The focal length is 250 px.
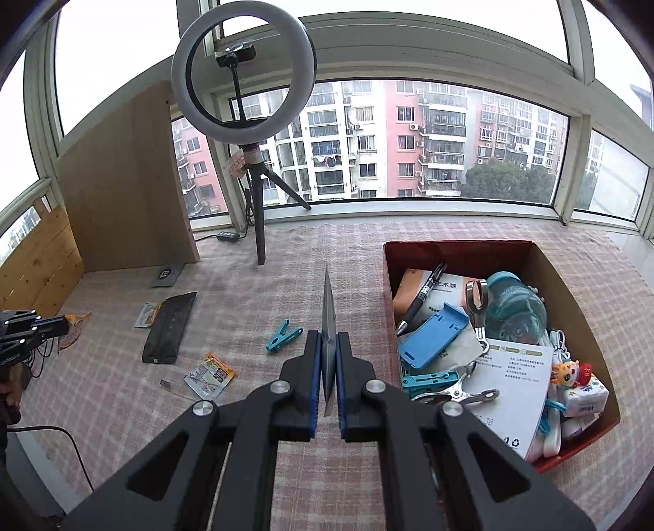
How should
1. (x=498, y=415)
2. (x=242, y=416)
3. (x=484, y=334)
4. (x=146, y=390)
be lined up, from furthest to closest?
(x=146, y=390), (x=484, y=334), (x=498, y=415), (x=242, y=416)

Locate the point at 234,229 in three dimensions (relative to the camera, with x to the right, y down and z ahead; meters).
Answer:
(-0.234, -0.107, 0.592)

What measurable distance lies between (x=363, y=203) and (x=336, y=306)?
30.1 cm

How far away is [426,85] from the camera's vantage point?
38.1cm

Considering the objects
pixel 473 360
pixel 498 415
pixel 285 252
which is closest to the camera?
pixel 498 415

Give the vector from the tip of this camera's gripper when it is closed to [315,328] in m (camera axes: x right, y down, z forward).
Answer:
(-0.018, 0.041, 0.215)

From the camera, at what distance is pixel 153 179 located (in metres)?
0.411

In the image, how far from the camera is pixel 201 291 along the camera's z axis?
1.406 feet

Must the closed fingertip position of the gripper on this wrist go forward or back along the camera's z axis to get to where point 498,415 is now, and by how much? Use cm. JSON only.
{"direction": "forward", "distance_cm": 1.9}

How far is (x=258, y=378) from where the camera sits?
29.1cm

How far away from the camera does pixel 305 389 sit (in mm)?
79

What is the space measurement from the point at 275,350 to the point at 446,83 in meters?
0.584

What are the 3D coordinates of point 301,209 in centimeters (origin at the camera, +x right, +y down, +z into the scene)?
(-6.4, -14.9, 58.3)

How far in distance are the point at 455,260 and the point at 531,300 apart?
13.9 cm

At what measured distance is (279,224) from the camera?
1.884ft

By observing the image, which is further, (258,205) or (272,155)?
(272,155)

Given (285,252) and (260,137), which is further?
(285,252)

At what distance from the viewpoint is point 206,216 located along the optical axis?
621mm

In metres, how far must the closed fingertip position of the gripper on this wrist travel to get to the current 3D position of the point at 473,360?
0.152

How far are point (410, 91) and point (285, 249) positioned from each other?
0.425m

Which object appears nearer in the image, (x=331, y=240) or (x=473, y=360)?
(x=473, y=360)

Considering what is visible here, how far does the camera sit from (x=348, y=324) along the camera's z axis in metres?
0.344

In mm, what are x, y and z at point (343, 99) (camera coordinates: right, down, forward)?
(31, -352, 425)

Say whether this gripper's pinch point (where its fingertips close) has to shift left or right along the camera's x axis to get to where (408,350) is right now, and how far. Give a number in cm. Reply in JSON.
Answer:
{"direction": "right", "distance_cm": 7.7}

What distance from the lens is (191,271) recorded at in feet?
1.574

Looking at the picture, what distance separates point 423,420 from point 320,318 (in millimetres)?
294

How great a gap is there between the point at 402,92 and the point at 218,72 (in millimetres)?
362
